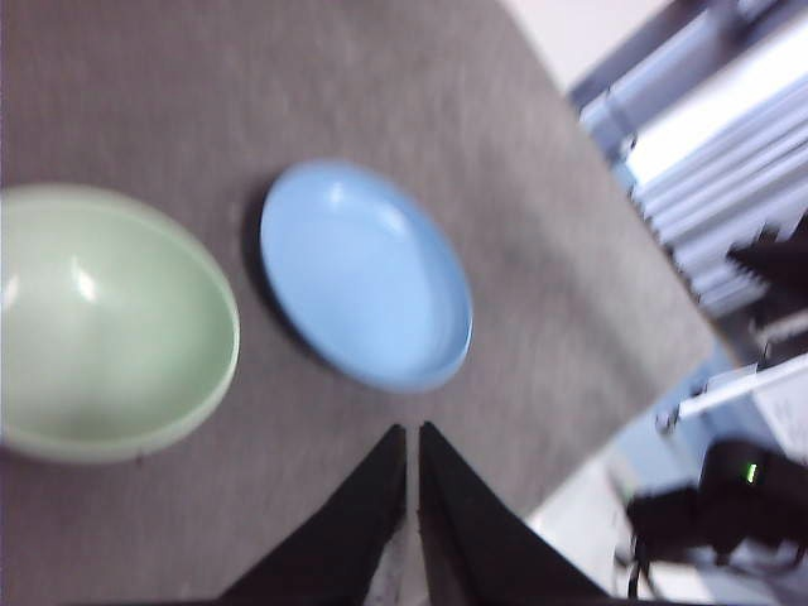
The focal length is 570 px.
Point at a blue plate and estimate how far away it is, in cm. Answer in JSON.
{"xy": [364, 270], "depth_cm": 47.1}
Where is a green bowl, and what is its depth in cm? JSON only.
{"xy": [107, 322], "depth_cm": 31.6}
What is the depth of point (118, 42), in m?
0.419
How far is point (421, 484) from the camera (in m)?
0.109
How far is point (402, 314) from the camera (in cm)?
47.6
